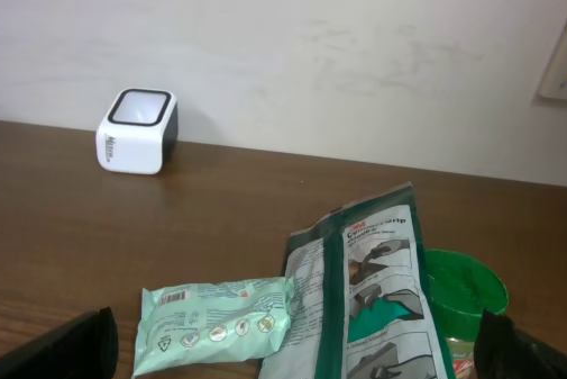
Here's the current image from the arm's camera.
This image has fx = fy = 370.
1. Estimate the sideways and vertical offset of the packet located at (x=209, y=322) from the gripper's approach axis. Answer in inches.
The gripper should go 2.3 in left and 4.7 in down.
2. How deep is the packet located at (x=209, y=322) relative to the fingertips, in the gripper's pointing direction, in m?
Something like 0.133 m.
